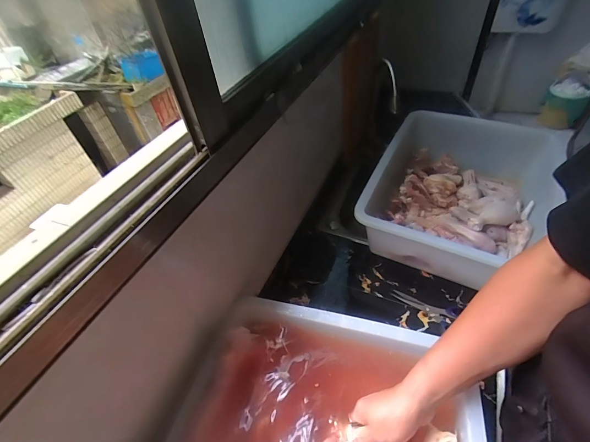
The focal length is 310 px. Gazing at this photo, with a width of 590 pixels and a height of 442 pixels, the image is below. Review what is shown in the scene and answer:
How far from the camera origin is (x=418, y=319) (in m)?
0.622

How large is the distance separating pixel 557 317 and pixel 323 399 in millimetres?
310

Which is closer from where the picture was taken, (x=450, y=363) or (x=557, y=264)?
(x=557, y=264)

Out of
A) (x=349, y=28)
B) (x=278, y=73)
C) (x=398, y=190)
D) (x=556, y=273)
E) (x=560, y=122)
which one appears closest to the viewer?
(x=556, y=273)

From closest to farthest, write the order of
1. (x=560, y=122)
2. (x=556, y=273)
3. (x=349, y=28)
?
1. (x=556, y=273)
2. (x=349, y=28)
3. (x=560, y=122)

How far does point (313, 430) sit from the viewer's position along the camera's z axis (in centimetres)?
42.7

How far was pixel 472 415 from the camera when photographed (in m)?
0.395

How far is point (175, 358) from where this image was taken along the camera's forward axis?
0.420m

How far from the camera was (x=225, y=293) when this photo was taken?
49.6 centimetres

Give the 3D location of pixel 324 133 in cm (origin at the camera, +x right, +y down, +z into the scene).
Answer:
(7.0, -20.5, 72.6)

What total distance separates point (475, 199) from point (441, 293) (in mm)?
240

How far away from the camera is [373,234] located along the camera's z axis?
67.7cm

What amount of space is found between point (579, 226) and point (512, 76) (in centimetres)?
144.6

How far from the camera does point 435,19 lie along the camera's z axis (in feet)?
2.777

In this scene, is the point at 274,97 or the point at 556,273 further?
the point at 274,97

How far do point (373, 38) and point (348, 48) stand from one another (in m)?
0.135

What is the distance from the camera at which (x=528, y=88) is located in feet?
4.859

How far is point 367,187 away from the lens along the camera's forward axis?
65.3 cm

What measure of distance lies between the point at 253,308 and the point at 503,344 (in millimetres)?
345

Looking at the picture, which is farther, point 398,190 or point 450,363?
point 398,190

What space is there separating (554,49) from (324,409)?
1.764m

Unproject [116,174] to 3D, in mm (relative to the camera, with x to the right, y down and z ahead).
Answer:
(-255, -67, 445)

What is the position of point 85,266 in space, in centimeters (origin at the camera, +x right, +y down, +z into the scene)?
(-19.6, 4.3, 29.1)
